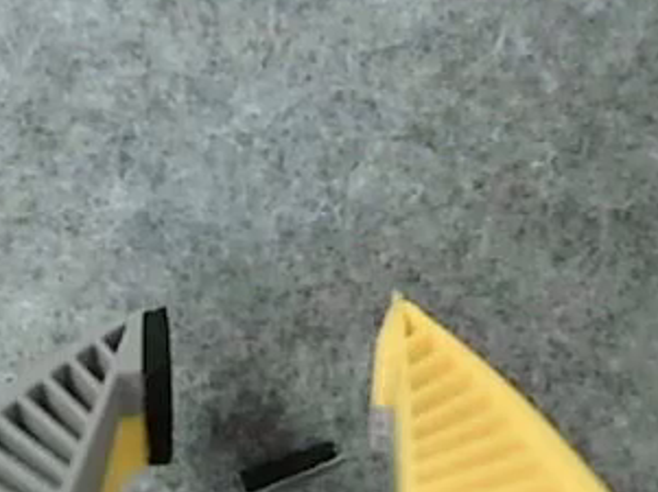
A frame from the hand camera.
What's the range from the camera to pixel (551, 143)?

Around 0.138 m.

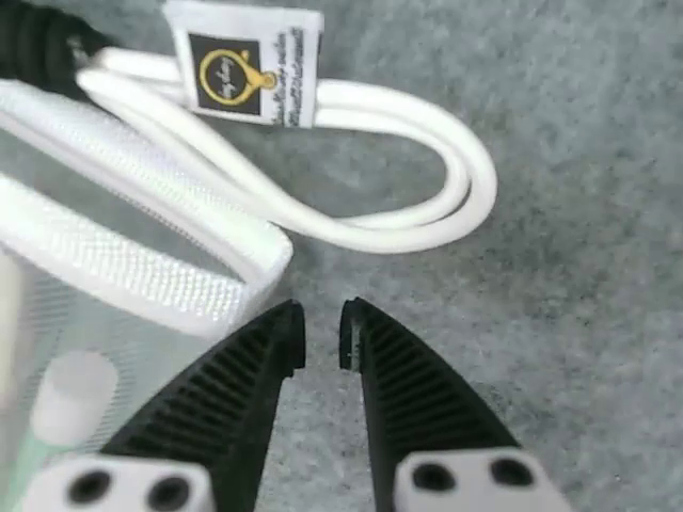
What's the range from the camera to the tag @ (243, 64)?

Around 0.105 m.

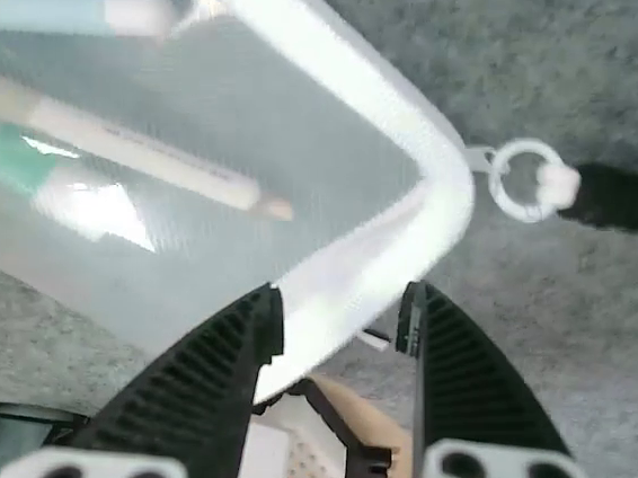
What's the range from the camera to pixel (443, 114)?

Around 0.143 m.

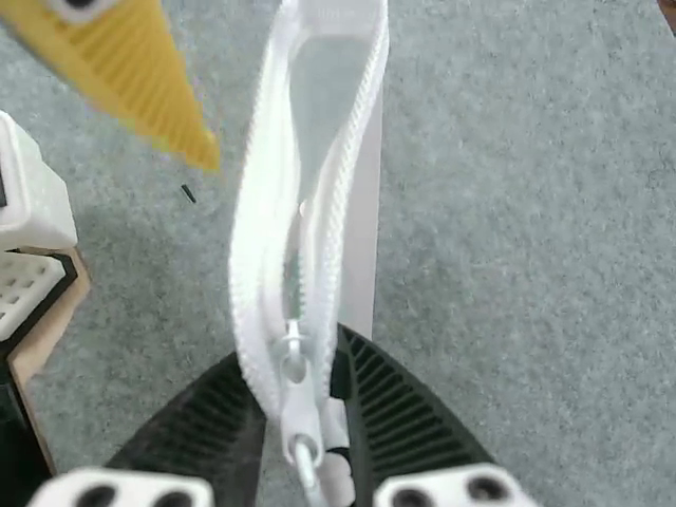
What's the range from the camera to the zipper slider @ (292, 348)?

Around 0.117 m.

